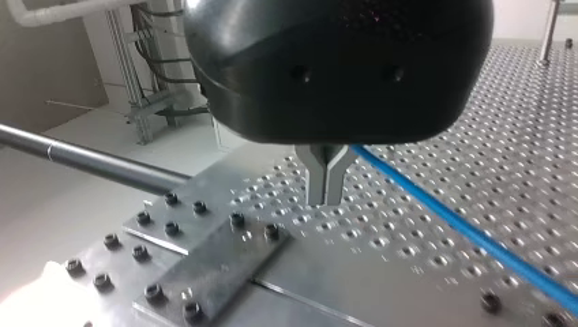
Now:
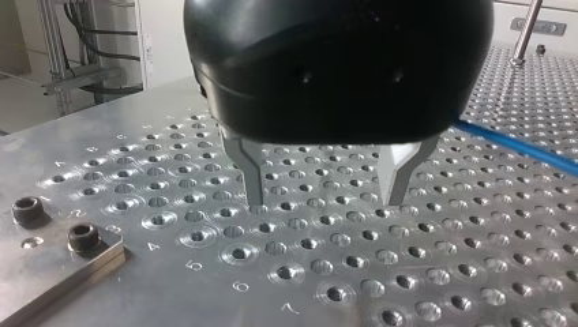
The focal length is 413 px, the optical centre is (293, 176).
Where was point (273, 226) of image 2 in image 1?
[365, 217]
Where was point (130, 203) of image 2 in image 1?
[282, 211]
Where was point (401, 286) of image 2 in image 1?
[444, 244]
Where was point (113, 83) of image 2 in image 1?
[182, 106]
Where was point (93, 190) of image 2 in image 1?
[258, 205]
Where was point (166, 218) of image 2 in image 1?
[305, 217]
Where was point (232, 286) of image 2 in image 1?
[351, 250]
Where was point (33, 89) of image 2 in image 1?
[117, 119]
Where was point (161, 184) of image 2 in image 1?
[294, 198]
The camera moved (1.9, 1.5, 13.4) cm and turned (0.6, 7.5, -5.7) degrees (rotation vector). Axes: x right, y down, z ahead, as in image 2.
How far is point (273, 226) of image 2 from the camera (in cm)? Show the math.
In image 1: (365, 217)
Lens distortion: small
With the camera's turn undone = (365, 217) rotated by (-0.6, -7.5, 5.7) degrees = (306, 225)
Shift in x = 306 − 273 = 33 px
Pixels from centre = 306 − 293 = 13 px
Depth = (focal length × move right − pixels from centre × move ahead) / shift = (413 × 1.9 − 13 × 13.4) / 33 = (784.7 − 174.2) / 33 = 610.5 / 33 = 18.5 cm
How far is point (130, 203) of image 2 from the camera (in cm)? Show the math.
In image 1: (282, 211)
Lens distortion: small
With the camera's turn undone = (282, 211) rotated by (-0.6, -7.5, 5.7) degrees = (224, 212)
Shift in x = 224 − 130 = 94 px
Pixels from centre = 224 − 293 = -69 px
Depth = (focal length × move right − pixels from centre × move ahead) / shift = (413 × 1.9 − (-69) × 13.4) / 94 = (784.7 − (-924.6)) / 94 = 1709.3 / 94 = 18.2 cm
